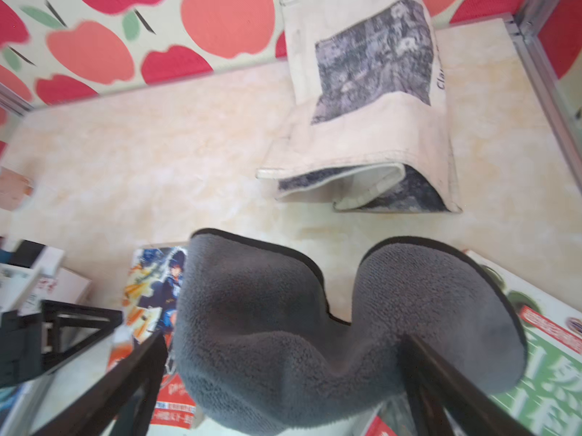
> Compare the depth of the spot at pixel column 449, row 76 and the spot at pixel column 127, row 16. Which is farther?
the spot at pixel column 127, row 16
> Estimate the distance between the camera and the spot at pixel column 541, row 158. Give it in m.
0.330 m
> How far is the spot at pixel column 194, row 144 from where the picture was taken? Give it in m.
0.468 m
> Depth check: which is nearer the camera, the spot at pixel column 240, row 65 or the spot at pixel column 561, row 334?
the spot at pixel column 561, row 334
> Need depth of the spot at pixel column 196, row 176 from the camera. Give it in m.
0.437 m
